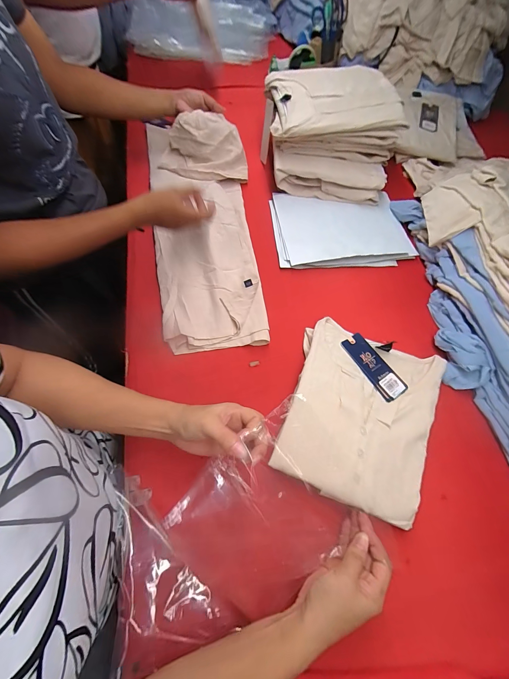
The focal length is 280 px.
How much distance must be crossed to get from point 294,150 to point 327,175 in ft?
0.300

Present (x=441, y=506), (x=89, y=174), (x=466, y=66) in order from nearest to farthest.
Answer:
(x=441, y=506), (x=89, y=174), (x=466, y=66)

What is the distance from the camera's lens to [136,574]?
0.327m

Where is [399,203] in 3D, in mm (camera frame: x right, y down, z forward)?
(344, -323, 654)

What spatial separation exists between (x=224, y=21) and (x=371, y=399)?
4.622 feet

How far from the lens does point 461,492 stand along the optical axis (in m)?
0.405

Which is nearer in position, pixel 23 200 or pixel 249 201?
pixel 23 200

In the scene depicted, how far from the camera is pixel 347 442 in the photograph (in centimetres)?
38.7

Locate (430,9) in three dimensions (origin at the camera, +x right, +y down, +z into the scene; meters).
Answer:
(0.454, -0.849, 0.708)

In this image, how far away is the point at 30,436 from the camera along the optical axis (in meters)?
0.222

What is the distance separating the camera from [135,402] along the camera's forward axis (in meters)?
0.344

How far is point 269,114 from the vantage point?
2.089 feet

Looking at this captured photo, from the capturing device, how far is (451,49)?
0.734 m

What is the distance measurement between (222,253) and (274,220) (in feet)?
0.556

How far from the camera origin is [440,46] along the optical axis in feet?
2.396

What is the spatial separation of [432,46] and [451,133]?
0.253 meters

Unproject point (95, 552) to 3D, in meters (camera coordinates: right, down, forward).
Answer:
(-0.148, 0.197, 0.255)

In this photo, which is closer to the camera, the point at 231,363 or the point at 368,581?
the point at 368,581

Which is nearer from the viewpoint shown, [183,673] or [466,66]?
[183,673]

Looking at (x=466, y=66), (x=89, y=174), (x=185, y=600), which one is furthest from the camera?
(x=466, y=66)

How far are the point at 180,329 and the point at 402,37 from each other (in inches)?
39.97

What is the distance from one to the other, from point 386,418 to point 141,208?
0.504 m

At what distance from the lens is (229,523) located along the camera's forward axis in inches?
11.30
